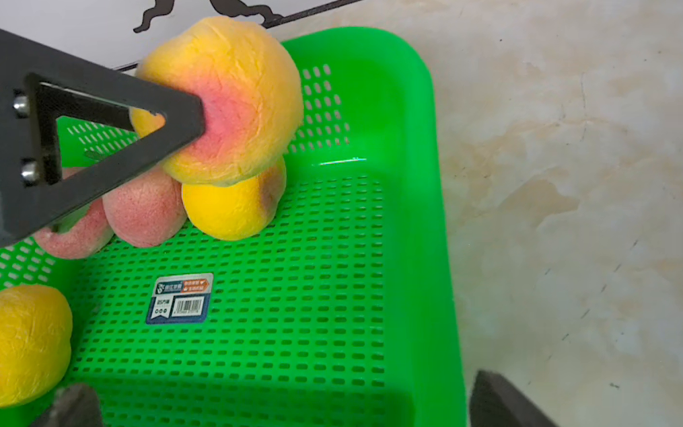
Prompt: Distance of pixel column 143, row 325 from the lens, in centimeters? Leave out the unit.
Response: 34.8

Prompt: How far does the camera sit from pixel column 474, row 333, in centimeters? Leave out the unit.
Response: 28.1

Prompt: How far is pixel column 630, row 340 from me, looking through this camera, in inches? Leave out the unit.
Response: 10.2

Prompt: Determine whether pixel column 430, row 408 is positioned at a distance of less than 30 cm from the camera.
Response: yes

